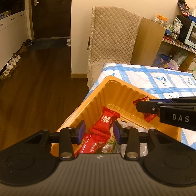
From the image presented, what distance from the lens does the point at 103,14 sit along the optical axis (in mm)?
729

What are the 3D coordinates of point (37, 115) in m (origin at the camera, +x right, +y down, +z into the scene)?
(-0.644, 0.186, 1.062)

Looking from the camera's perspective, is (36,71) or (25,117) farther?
(36,71)

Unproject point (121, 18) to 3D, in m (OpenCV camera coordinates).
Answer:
(0.200, -0.675, 0.774)

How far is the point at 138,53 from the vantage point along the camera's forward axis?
1137 mm

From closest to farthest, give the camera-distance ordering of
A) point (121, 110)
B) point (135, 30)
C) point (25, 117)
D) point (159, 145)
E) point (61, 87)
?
point (159, 145) → point (121, 110) → point (135, 30) → point (25, 117) → point (61, 87)

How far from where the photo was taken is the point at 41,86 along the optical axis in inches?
52.09

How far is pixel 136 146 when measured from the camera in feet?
0.225

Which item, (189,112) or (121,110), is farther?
(121,110)

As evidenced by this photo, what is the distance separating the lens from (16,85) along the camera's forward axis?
1.279 metres

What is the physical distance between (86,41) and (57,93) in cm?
68.4

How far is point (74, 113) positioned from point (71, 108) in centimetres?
100.9

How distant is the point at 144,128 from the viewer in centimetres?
25.9

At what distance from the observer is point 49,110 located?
44.11 inches

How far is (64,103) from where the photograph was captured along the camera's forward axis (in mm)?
1198

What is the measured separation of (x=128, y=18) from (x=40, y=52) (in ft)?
5.924

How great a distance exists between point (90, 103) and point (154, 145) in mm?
160
